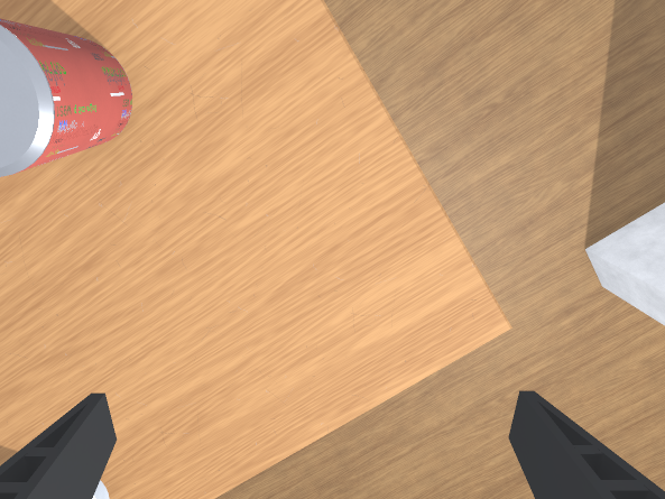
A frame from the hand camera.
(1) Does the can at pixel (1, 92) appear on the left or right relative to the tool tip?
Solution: Left
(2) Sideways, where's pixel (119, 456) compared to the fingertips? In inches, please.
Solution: 6.8 in left
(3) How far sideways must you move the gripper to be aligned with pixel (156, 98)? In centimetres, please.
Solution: 10.2 cm left
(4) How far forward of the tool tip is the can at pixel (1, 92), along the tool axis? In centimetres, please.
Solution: 10.6 cm
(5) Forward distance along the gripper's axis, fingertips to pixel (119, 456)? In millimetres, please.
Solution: 208 mm
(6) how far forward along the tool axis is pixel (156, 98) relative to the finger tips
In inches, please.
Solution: 9.0 in
